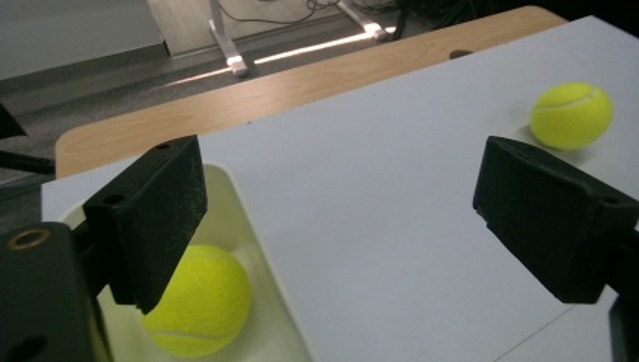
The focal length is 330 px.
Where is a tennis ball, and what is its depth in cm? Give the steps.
Position in the image: (571, 116)
Endpoints: (571, 83), (571, 148)
Size in pixels = 148 - 83 = 65 px
True size ≈ 6.3 cm
Depth = focal length × true size / size in pixels = 330 × 6.3 / 65 = 32.0 cm
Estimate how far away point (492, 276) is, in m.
0.254
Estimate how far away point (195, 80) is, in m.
1.489
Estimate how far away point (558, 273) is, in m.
0.070
